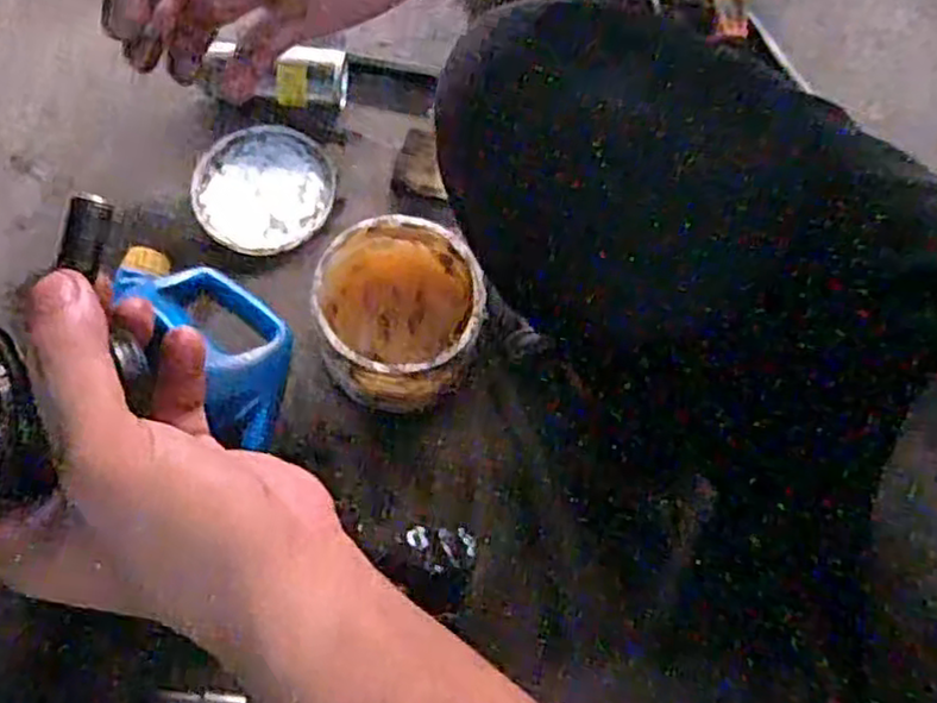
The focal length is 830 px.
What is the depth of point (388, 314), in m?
0.732
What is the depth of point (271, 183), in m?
0.910
